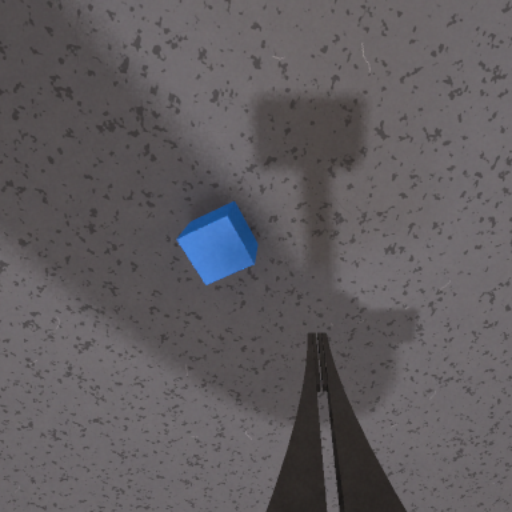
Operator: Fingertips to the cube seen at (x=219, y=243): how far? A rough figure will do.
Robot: It's 7 centimeters.
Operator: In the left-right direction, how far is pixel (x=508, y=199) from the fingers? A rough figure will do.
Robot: That's 12 centimeters right.
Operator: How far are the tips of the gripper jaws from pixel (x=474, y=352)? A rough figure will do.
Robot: Estimated at 14 centimeters.
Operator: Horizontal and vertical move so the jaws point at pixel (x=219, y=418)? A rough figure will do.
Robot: 7 centimeters left and 12 centimeters down to line up with pixel (x=219, y=418).
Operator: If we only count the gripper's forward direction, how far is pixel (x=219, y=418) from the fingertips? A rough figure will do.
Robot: 5 centimeters.
